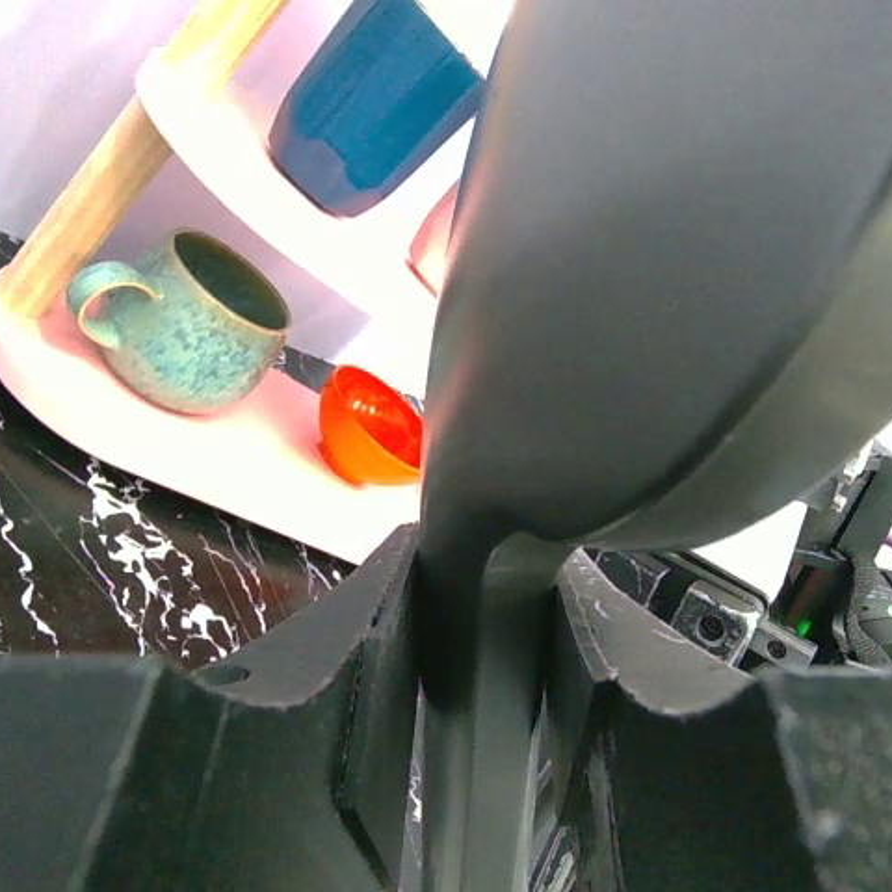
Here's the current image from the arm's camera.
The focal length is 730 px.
Q: How wide is the teal mug, so I know how far to open the claw? Use cm. Number only.
A: 10.2
Q: Estimate how far the handle seen at <104, 277> lies from the teal mug seen at <186, 324> in the physical scene. Use cm. Number only.
A: 4.9
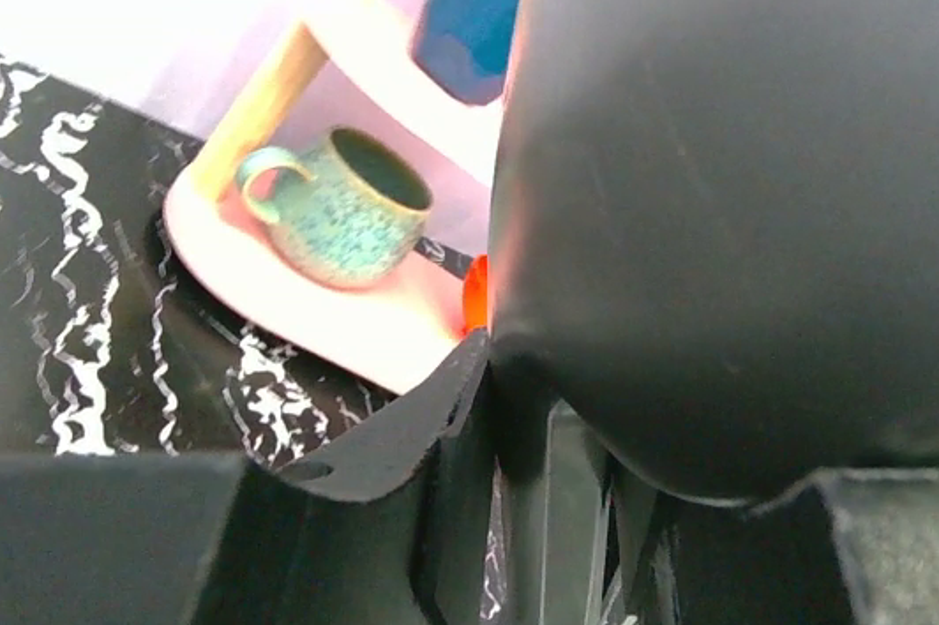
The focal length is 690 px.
Q: Estimate how far the teal mug seen at <343, 210> lies from the handle seen at <272, 158> in the physical scene. Use cm. Number only.
A: 5.4
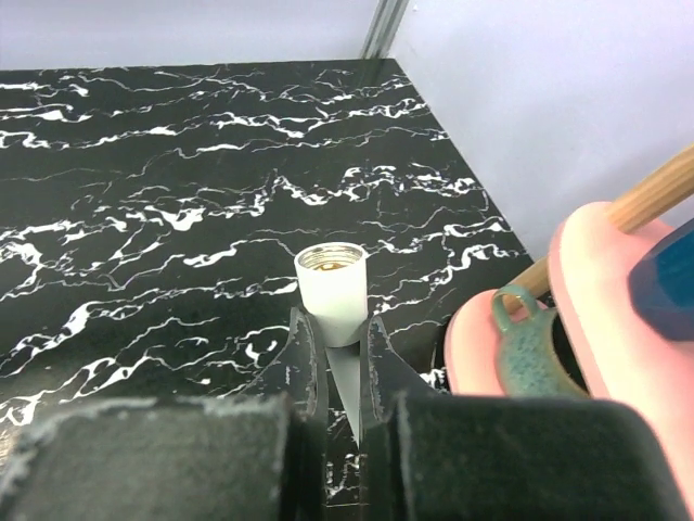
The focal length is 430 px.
Q: Estimate how far the teal mug seen at <528, 366> lies from the white fitting seen at <331, 268> in the physical scene. Use cm. Number only.
A: 30.6
